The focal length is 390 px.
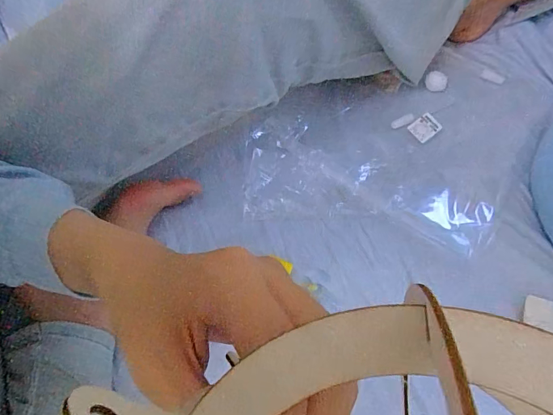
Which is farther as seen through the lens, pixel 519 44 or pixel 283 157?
pixel 519 44

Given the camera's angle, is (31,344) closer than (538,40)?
Yes

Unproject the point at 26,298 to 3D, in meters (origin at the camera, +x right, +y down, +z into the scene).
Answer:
(-0.262, 0.095, 0.395)

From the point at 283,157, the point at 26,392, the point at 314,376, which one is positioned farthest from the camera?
the point at 283,157

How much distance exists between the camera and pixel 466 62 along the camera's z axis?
60.4cm

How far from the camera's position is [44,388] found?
36.8cm

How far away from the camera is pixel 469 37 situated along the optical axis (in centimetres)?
64.7

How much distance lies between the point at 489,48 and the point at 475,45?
21 millimetres

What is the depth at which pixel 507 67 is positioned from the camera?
1.949ft

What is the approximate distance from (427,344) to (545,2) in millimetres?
696

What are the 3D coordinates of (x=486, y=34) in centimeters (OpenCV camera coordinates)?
(33.2, -27.4, 63.5)

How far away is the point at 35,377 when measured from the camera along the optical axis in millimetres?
371

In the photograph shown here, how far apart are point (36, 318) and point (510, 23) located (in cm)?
76.1

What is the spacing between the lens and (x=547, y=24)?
0.596 meters

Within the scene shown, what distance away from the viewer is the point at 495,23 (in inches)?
24.64

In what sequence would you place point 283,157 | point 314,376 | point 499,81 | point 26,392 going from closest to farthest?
point 314,376 < point 26,392 < point 283,157 < point 499,81

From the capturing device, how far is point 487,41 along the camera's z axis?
24.98 inches

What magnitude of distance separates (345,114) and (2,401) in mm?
503

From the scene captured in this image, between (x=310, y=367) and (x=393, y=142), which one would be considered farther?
(x=393, y=142)

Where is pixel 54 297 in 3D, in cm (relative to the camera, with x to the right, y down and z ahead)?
(-23.5, 9.5, 40.2)

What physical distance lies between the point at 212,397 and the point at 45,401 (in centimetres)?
35.4

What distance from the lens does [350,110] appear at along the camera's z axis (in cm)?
54.4

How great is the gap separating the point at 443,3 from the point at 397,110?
0.147m
